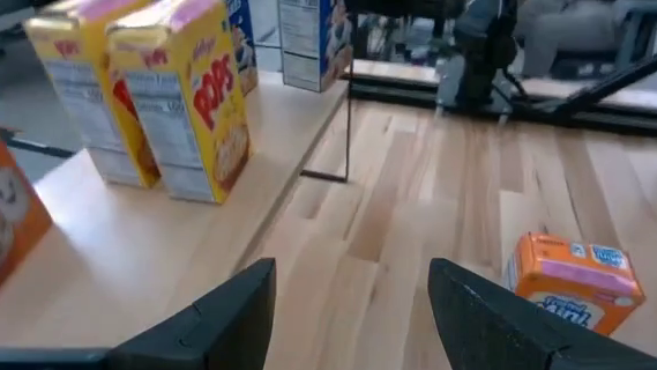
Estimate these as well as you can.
Which should be considered closer to the gripper's fingertips, the blue cereal box seen at (314, 19) or the yellow cereal box seen at (65, 30)?
=> the yellow cereal box
After a forward step of 0.08 m, would the gripper's fingertips sit beyond the orange box seen at (573, 276)?
=> nope
With the orange box seen at (573, 276) as the goal, is the required motion of the yellow cereal box seen at (65, 30) to the left or to the right in the image?
=> right
